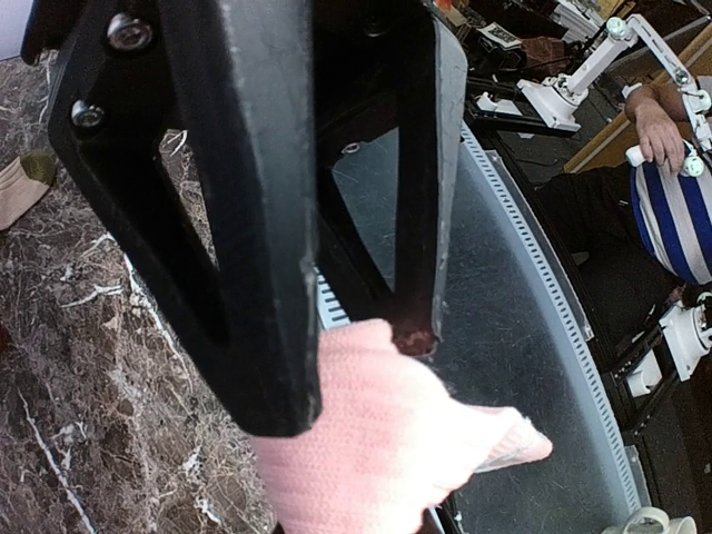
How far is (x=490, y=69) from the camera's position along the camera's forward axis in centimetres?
267.6

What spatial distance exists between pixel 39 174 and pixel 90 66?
0.462m

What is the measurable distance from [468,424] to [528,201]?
669 millimetres

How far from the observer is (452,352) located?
44.0cm

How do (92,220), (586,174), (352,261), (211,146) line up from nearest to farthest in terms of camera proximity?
1. (211,146)
2. (352,261)
3. (92,220)
4. (586,174)

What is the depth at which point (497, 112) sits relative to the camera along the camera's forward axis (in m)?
0.712

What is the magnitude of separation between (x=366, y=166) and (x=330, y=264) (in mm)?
457

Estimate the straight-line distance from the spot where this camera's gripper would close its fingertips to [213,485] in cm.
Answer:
28.0

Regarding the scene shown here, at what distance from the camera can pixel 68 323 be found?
31.1 cm

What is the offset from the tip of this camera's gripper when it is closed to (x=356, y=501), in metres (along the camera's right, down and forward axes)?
(-0.001, -0.018, -0.041)

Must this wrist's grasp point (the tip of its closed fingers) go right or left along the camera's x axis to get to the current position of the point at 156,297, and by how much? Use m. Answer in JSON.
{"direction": "left", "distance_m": 0.034}

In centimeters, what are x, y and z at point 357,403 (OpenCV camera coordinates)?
(0.2, 2.2, 6.1)

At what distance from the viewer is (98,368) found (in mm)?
305

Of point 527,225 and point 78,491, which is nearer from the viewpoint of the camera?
point 78,491

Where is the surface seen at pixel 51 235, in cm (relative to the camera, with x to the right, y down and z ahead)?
(-33.1, -3.7, 33.9)

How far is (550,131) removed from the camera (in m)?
0.804

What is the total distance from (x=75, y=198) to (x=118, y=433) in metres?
0.271

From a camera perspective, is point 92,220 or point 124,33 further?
point 92,220

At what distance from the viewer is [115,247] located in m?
0.362

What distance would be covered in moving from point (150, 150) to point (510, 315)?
514 mm

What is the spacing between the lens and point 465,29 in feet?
8.636

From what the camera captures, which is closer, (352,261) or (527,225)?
(352,261)

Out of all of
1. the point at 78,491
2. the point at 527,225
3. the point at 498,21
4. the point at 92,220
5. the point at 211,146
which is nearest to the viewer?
the point at 211,146

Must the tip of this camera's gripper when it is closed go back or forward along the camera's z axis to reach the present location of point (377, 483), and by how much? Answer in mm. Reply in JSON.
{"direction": "back", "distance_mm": 39}

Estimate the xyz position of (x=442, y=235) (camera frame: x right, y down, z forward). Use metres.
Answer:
(0.020, -0.007, 0.080)

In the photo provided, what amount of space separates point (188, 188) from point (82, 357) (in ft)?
0.752

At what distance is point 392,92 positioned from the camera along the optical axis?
0.086m
